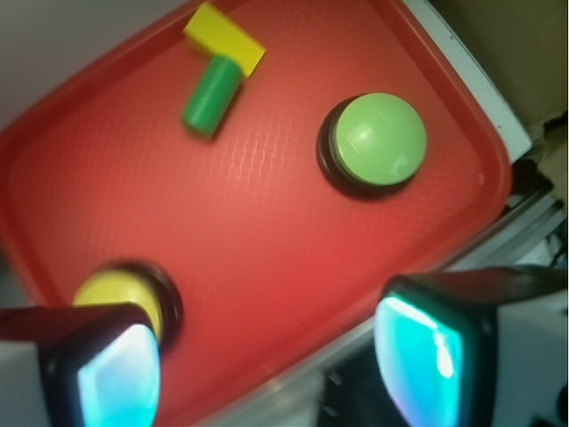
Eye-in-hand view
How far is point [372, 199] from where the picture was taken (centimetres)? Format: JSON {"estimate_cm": 25.8}
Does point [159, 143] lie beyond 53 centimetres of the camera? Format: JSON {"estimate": false}
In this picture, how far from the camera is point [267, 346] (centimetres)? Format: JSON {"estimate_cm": 25.1}
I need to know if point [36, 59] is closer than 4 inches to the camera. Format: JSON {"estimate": false}
